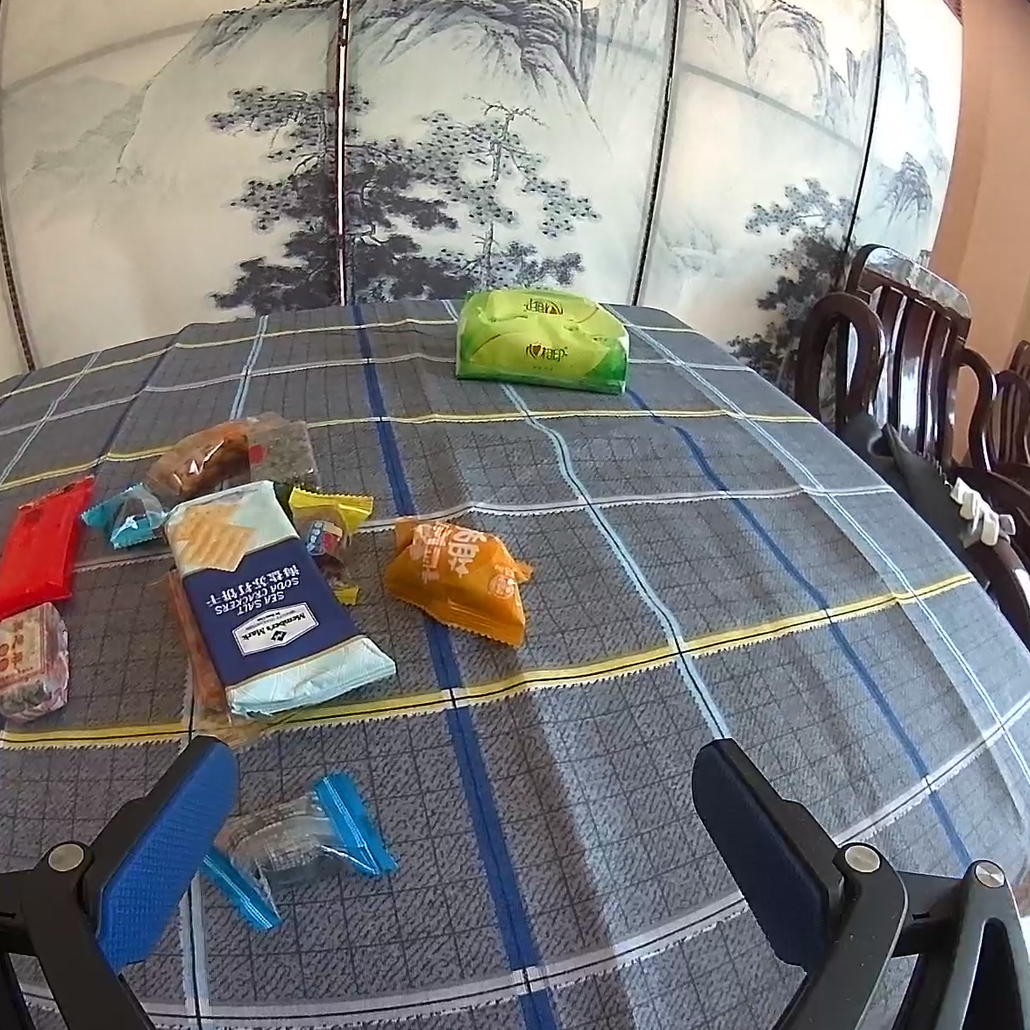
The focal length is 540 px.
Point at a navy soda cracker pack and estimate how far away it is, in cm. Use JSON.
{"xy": [277, 604], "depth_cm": 19.3}
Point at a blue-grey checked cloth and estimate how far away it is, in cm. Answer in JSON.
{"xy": [724, 604], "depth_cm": 24.7}
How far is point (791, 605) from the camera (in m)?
0.249
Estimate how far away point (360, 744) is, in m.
0.189
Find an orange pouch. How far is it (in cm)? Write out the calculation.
Position in the image: (461, 578)
Edges: (394, 553), (521, 598)
Apparent size = √((521 − 394)² + (598 − 553)²) = 135 px
Physical size ≈ 5.7 cm
Depth = focal length × physical size / apparent size = 540 × 5.7 / 135 = 22.8 cm
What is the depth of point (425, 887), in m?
0.153
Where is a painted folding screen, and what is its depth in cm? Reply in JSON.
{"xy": [373, 166], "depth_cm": 53.5}
